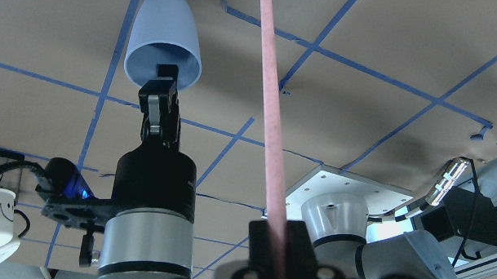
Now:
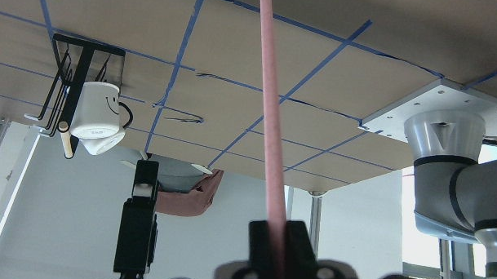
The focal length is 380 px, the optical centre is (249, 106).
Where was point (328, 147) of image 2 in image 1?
[239, 241]
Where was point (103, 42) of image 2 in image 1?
out of view
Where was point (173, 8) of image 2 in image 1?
[74, 112]
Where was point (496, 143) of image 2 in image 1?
[380, 220]
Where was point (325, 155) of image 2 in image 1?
[237, 250]
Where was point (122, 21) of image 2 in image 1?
[22, 126]
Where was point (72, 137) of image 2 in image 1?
out of view
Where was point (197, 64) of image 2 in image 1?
[100, 165]
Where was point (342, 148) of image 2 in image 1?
hidden
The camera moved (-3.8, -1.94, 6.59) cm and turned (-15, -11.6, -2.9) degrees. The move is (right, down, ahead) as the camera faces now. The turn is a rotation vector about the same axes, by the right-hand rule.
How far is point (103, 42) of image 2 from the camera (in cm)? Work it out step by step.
Same point in image 1: out of view, so can't triangulate
Depth ≈ 71.3 cm
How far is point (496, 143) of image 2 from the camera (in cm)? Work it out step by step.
Same point in image 1: (380, 220)
Lens distortion: small
Without the rotation = (380, 220) rotated by (15, 11.6, 2.9) degrees = (461, 131)
Disparity in x = 461 − 496 = -35 px
Pixels from centre = 461 − 249 = 212 px
Depth = (focal length × move right − pixels from centre × move ahead) ÷ disparity = (380 × (-3.8) − 212 × 6.59) ÷ (-35) = (-1444 − 1397.08) ÷ (-35) = -2841.08 ÷ (-35) = 81.2 cm
